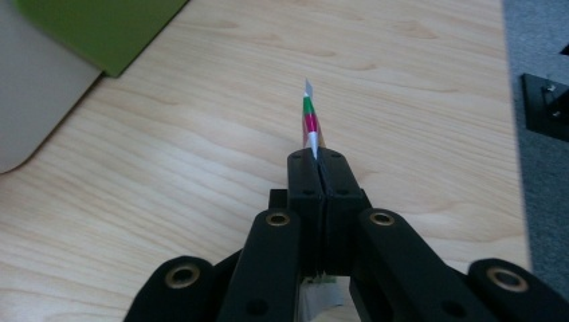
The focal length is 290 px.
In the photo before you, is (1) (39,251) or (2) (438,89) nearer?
(1) (39,251)

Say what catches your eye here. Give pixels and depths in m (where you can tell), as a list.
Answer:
- green-lidded box [101, 27]: 0.173 m
- thin flat packet [309, 124]

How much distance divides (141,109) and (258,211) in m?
0.10

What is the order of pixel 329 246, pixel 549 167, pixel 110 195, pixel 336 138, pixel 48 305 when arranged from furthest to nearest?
1. pixel 549 167
2. pixel 336 138
3. pixel 110 195
4. pixel 48 305
5. pixel 329 246

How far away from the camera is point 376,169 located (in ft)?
0.59

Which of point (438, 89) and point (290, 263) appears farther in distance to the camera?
point (438, 89)

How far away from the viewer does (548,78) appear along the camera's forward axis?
124.2 centimetres

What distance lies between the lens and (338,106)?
0.20 meters

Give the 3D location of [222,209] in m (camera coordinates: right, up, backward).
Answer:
(-0.034, -0.027, -0.159)

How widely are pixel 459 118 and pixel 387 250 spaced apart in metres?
0.19

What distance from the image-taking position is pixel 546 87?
1.22m

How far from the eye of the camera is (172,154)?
17.4cm

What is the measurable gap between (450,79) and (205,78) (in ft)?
0.62

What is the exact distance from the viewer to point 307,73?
0.22 meters

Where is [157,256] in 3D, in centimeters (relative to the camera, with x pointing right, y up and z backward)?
(-6.3, -4.8, -14.4)

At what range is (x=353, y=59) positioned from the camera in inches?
9.15

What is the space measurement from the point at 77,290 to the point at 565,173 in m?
1.40

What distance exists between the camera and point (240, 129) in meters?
0.19
